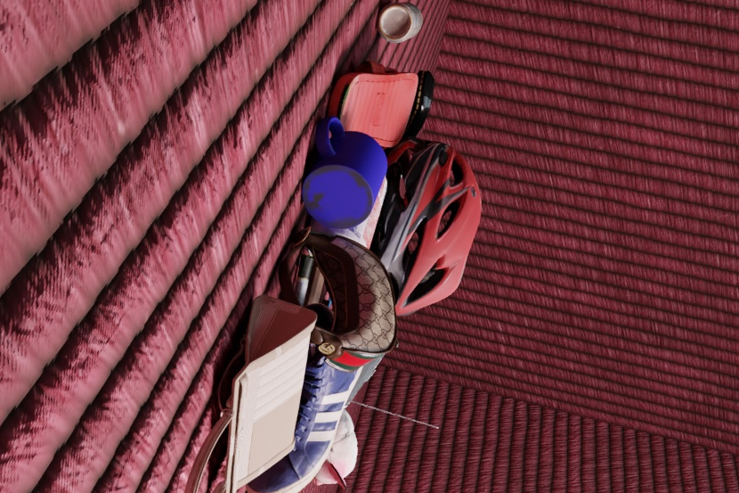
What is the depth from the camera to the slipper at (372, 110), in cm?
102.5
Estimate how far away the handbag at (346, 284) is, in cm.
88.4
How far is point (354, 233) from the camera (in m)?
0.969
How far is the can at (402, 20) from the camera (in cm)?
119.0
